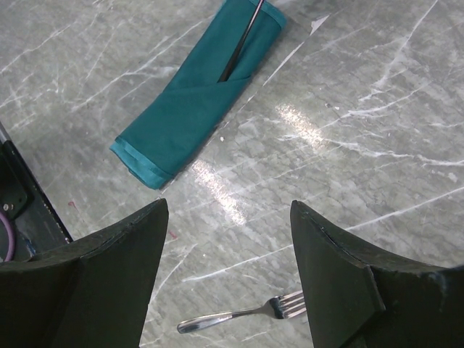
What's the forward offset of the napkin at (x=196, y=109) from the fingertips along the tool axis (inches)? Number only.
7.2
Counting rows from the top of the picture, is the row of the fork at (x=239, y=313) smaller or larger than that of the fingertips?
Larger.
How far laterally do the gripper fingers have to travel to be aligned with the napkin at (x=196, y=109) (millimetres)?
left by 44
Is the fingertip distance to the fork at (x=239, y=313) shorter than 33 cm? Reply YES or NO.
YES.
